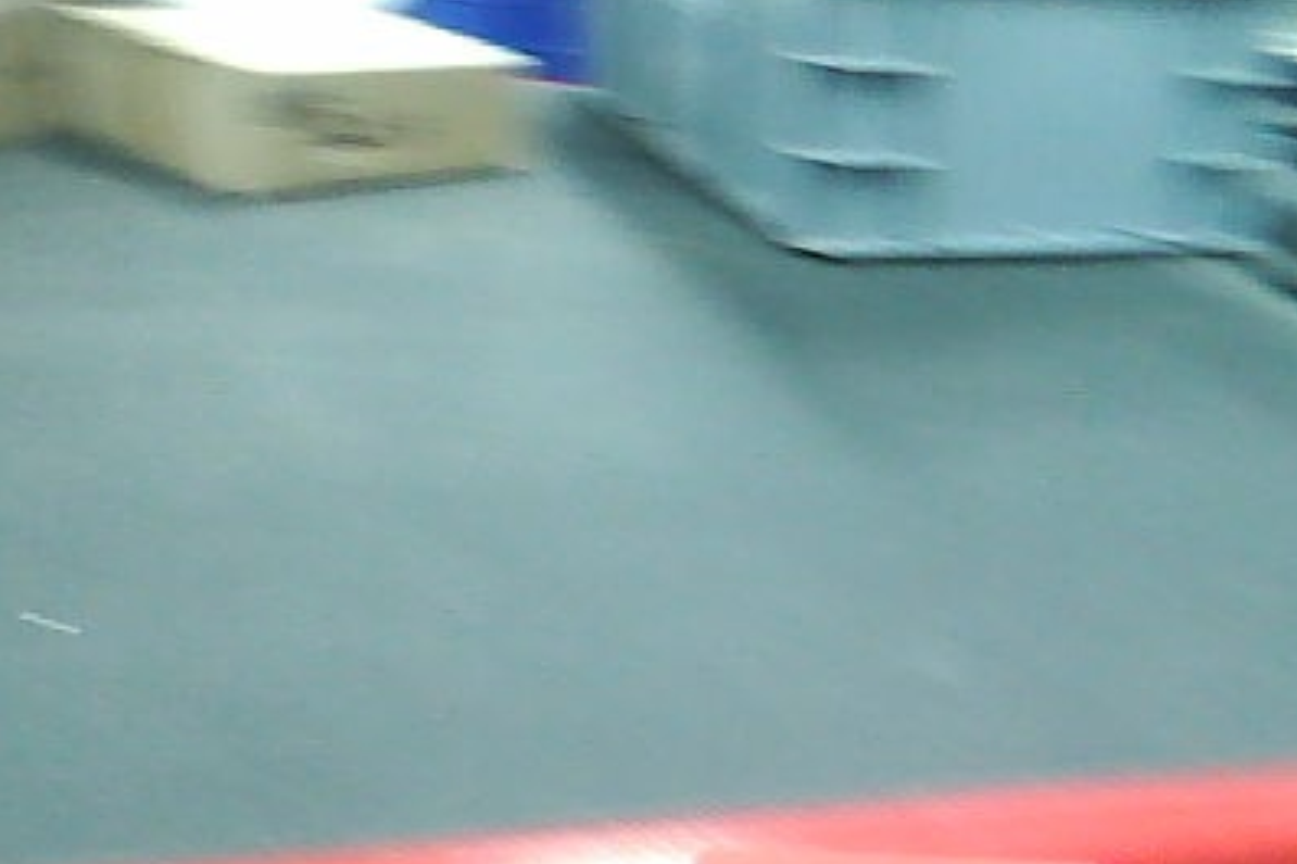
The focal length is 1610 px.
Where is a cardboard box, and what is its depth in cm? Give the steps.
Pixel: (246, 102)
Opposite edges: (65, 99), (521, 108)
Size in the image = sqrt((521 - 65)^2 + (108 - 99)^2) = 456 px
Real size: about 32.5 cm
Depth = focal length * real size / size in the image = 1610 * 32.5 / 456 = 114.7 cm
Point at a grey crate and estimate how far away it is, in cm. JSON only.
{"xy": [891, 86], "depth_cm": 110.7}
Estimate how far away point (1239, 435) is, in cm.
94.5
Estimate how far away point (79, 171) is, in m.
1.144
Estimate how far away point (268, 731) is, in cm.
57.1
